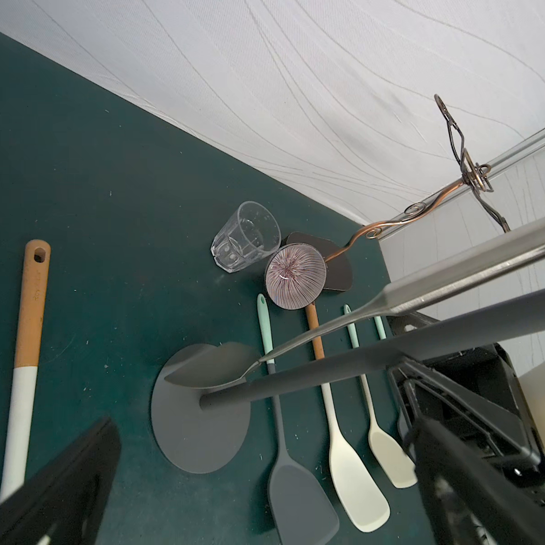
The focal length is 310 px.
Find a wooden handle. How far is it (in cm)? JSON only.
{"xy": [36, 262], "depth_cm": 31.5}
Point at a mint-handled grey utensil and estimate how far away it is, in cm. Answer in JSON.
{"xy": [305, 515], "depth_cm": 39.7}
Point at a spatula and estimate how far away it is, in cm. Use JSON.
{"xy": [399, 468], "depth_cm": 51.9}
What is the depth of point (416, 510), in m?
0.557
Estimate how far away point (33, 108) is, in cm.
39.2
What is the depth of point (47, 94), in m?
0.412
